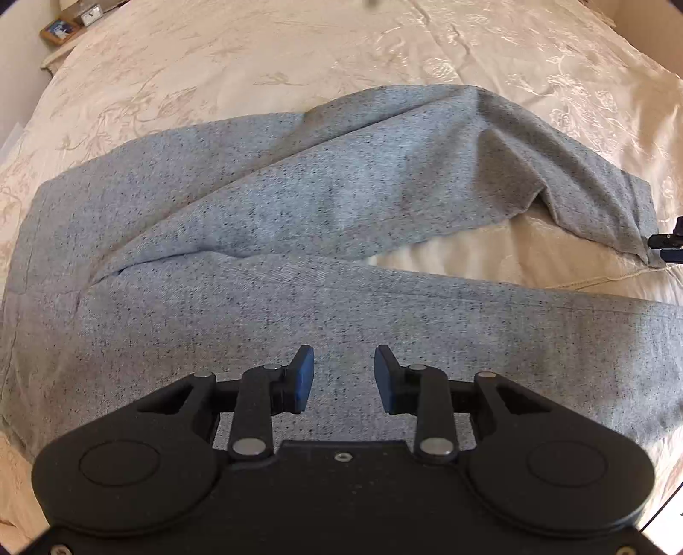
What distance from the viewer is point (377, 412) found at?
20.5 centimetres

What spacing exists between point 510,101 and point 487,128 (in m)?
0.065

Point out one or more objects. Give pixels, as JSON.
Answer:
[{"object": "small clock", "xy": [89, 16]}]

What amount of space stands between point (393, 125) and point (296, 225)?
0.129 meters

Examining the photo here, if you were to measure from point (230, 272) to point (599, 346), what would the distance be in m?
0.320

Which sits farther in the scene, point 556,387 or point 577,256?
point 577,256

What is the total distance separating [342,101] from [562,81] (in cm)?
41.1

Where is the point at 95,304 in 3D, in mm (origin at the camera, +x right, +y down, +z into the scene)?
(-206, 21, 203)

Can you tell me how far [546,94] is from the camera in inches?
13.60

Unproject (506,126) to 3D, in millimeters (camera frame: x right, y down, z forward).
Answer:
(190, -178, 306)

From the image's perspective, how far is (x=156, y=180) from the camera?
10.48 inches

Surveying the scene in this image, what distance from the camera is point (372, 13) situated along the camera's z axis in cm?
41.7

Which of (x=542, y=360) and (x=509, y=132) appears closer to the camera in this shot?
(x=542, y=360)

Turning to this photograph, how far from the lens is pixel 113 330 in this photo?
0.679 ft

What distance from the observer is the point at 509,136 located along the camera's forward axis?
303mm

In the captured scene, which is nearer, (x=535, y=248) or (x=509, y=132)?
(x=535, y=248)

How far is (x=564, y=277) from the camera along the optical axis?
24.3 centimetres

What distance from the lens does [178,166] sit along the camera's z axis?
27.3 cm
